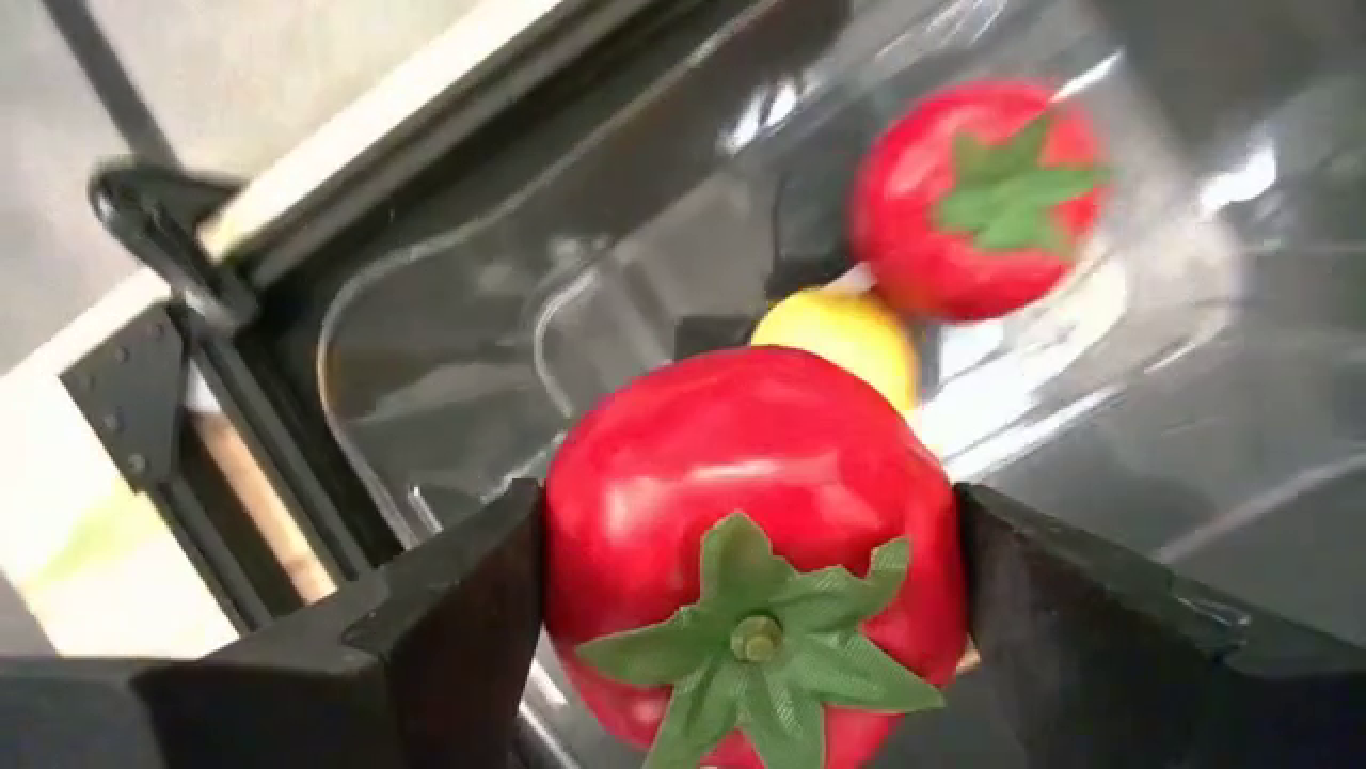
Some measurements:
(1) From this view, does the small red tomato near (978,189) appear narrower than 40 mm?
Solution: No.
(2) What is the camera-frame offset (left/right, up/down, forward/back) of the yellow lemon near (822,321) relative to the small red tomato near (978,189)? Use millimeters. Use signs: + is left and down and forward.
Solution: 35, 31, 29
